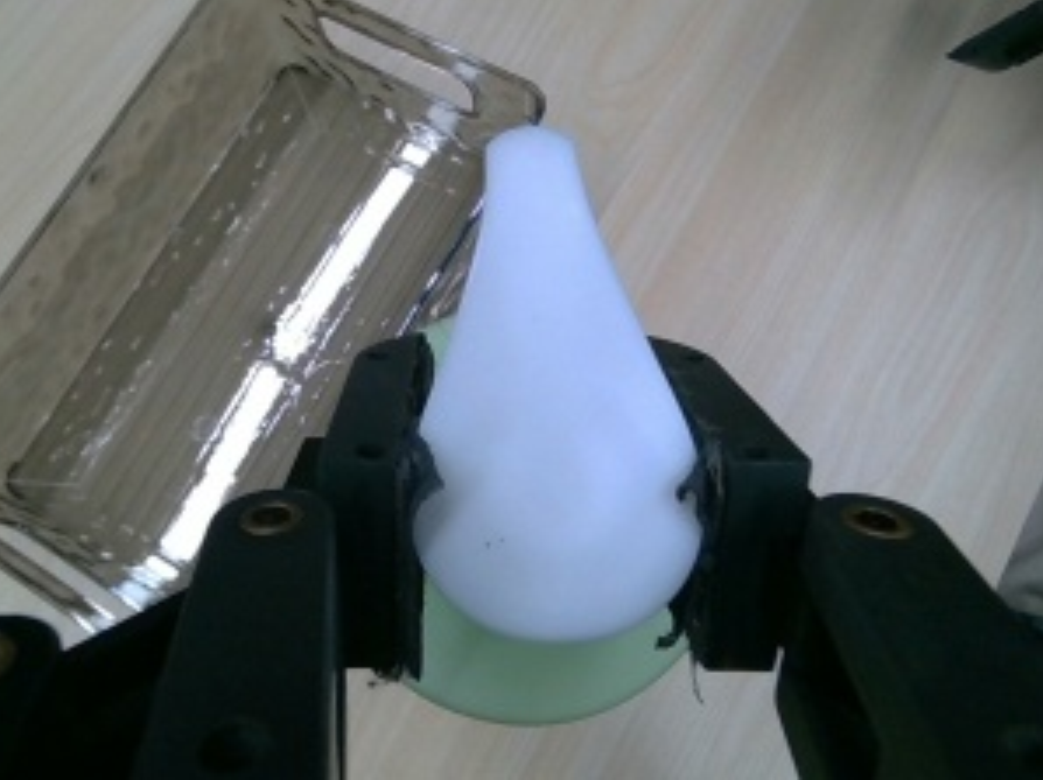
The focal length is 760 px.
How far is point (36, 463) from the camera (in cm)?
35.8
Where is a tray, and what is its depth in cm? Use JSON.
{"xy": [246, 246], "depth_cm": 37.7}
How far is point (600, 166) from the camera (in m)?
0.376
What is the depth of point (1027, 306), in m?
0.346
